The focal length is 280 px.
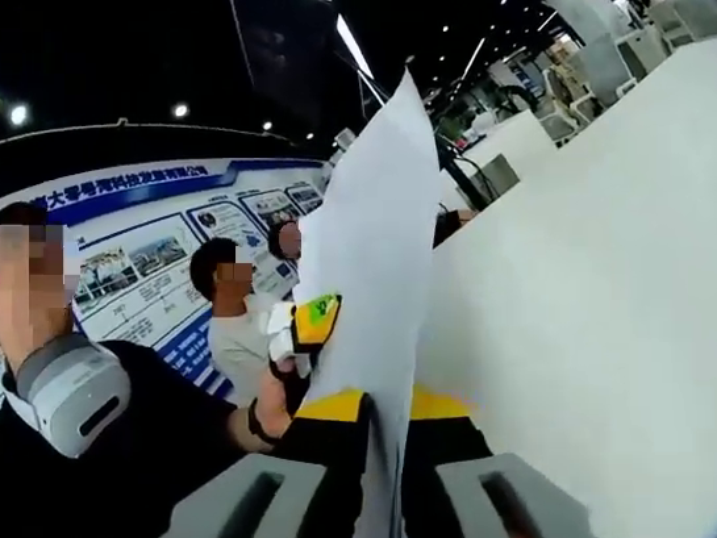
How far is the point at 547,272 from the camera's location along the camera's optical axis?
0.188 m

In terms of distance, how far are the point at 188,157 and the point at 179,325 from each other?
1913mm

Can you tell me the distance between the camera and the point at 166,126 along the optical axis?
201.8cm

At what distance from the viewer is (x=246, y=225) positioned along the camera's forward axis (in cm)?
251.8

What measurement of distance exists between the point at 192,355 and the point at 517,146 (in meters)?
2.400

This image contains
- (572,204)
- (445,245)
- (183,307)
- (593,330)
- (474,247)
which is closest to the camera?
(593,330)

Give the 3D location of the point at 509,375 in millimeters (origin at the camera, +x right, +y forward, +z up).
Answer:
(92, 144, -66)

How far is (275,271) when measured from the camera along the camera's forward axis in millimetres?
2460

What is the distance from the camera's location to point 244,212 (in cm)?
260.7

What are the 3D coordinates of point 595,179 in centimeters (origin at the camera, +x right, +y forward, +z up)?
(26.2, 21.4, 10.2)

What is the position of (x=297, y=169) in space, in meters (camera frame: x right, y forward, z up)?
(-1.056, 4.473, 1.703)

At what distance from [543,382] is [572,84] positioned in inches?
98.10

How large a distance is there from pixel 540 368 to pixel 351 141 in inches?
194.22

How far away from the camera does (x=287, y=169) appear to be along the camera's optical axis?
409.9 cm

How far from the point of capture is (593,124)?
0.316m

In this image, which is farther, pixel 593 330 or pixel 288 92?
pixel 288 92

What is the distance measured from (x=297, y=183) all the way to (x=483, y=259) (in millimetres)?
4162

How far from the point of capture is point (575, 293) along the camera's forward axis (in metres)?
0.145

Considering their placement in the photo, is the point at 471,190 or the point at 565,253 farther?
the point at 471,190

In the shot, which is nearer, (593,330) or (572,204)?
(593,330)

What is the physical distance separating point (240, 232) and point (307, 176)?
249.4 cm

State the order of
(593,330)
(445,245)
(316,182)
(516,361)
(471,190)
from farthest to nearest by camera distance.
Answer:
(316,182)
(471,190)
(445,245)
(516,361)
(593,330)

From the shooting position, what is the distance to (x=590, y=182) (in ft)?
0.726
